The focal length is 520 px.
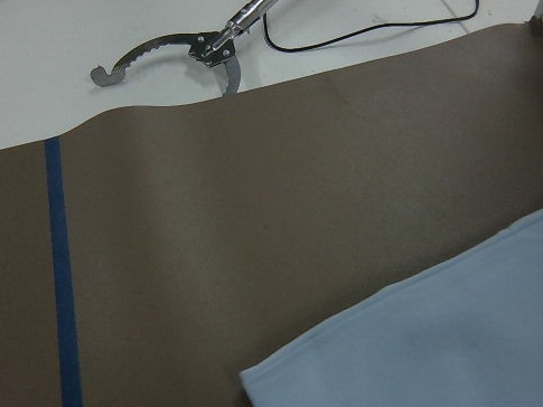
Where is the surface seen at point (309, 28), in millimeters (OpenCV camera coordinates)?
(42, -195, 590)

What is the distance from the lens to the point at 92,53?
0.581 m

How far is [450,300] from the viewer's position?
0.912 feet

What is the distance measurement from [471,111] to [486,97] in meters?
0.018

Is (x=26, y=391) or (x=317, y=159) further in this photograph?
(x=317, y=159)

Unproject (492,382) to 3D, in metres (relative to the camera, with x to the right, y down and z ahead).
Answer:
(0.109, 0.089, 0.251)

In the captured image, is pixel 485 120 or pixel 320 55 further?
pixel 320 55

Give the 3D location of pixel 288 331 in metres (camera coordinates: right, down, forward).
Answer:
(0.009, 0.068, 0.273)

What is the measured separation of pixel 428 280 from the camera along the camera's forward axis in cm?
28.5

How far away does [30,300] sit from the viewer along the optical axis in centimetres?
29.2

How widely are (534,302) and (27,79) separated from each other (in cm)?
52.4

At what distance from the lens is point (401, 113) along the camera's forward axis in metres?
0.359

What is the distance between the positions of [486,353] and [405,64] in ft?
0.721

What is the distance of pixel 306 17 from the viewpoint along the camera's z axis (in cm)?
60.0

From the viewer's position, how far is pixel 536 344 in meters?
0.261

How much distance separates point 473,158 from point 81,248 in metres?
0.249

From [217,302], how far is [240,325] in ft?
0.062

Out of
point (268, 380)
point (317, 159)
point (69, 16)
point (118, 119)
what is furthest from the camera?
point (69, 16)

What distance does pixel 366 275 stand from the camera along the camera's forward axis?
28.9cm

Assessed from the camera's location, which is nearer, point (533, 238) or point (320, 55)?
point (533, 238)

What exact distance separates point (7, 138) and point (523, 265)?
46.6cm

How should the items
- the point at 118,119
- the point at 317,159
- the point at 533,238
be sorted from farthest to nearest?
the point at 118,119 → the point at 317,159 → the point at 533,238

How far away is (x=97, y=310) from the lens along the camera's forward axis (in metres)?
0.286
